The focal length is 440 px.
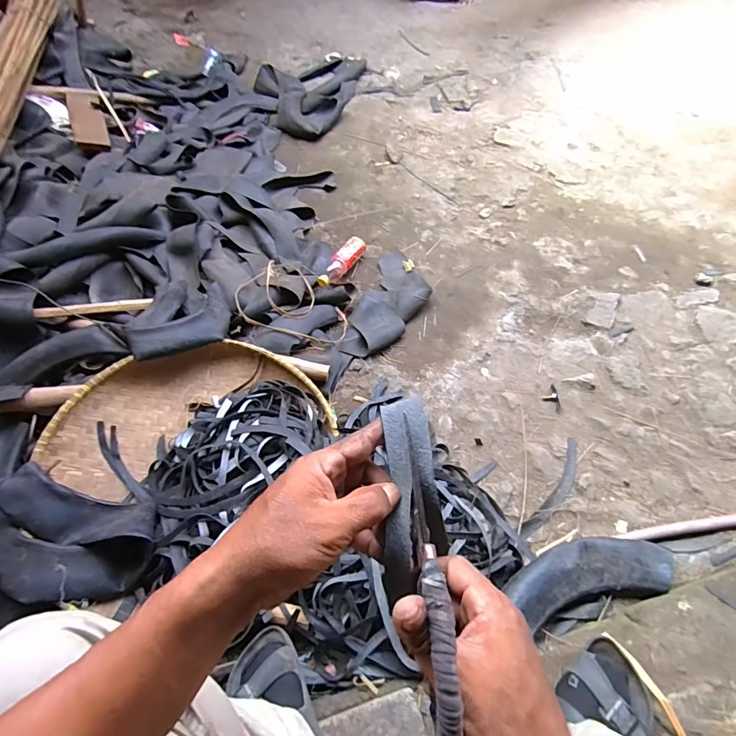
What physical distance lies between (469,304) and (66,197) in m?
1.078

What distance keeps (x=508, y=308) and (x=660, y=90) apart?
3.390 feet

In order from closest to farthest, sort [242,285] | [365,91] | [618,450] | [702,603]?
1. [702,603]
2. [618,450]
3. [242,285]
4. [365,91]

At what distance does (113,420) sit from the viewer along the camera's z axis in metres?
0.877

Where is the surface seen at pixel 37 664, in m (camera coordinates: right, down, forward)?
(-0.233, 0.209, 0.311)

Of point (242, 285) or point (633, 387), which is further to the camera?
point (242, 285)

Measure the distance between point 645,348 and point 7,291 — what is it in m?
1.399

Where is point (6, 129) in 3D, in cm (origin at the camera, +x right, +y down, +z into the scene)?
(-94.9, -62.5, 116.1)

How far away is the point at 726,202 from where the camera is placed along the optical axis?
121.0cm

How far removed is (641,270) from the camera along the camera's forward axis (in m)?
1.122

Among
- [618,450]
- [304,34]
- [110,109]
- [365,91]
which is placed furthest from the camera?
[304,34]

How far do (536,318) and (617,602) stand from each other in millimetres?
621

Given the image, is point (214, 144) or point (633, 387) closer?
point (633, 387)

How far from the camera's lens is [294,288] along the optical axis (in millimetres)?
1110

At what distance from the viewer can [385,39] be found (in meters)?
1.760

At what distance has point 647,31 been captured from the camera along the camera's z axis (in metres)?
1.610

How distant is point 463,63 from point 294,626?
190.6 cm

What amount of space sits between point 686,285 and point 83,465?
1383mm

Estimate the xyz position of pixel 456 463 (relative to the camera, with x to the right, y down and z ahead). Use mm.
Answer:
(178, 192, 891)

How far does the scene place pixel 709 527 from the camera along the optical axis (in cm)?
77.6

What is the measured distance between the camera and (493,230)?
4.166 ft

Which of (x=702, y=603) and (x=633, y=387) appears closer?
(x=702, y=603)

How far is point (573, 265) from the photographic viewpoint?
116.7 cm
